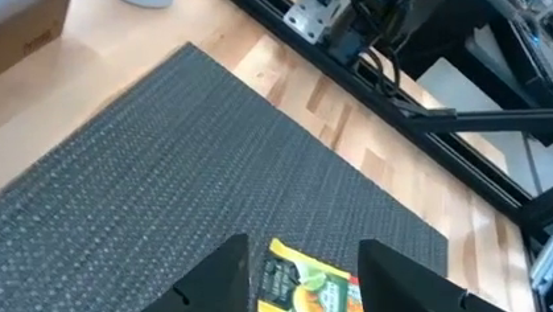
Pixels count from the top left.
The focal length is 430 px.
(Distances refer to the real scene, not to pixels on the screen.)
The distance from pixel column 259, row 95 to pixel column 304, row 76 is 9.9 centimeters.
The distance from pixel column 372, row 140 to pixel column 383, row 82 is 9.1 centimeters.
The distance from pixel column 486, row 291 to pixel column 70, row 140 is 43.9 centimeters.
